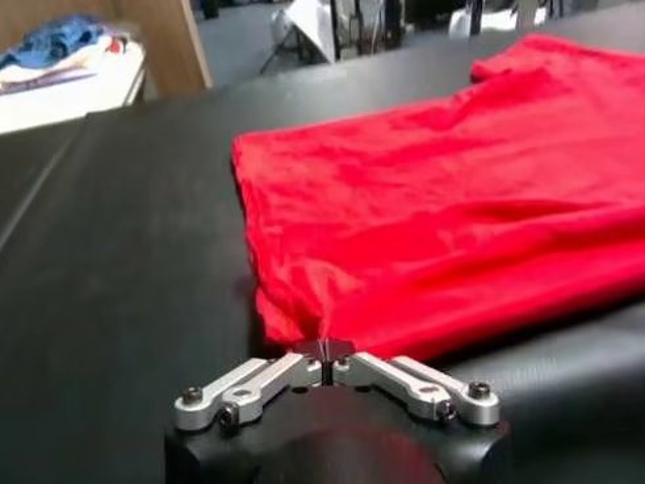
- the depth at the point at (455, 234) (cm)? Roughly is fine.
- Maybe 30 centimetres.
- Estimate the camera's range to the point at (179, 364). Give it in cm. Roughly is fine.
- Approximately 25 centimetres.
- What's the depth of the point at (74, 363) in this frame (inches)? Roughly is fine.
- The camera is 10 inches from the point at (74, 363).
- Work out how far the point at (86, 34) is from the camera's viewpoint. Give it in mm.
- Depth: 836 millimetres.
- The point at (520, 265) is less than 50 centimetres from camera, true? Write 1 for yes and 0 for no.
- 1
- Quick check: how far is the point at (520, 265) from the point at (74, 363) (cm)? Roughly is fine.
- Estimated: 29 centimetres.
